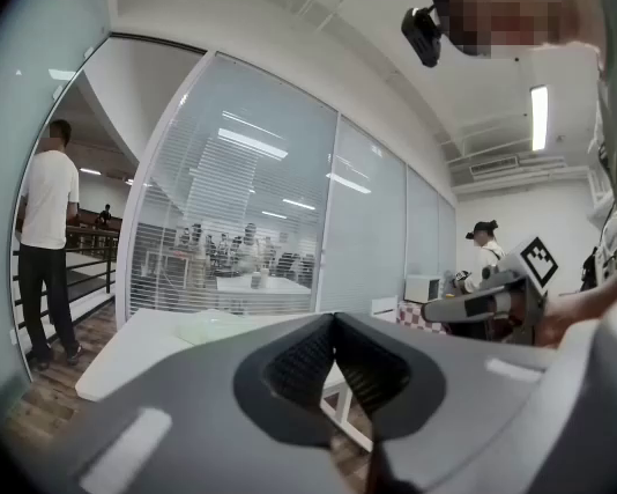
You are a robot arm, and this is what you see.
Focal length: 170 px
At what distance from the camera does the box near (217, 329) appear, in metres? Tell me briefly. Close to 0.60 m.
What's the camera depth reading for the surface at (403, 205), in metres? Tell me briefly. About 1.68 m from the camera.
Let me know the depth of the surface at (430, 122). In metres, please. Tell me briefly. Estimated at 2.04 m.
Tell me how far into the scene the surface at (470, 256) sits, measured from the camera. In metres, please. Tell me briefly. About 2.56 m from the camera.
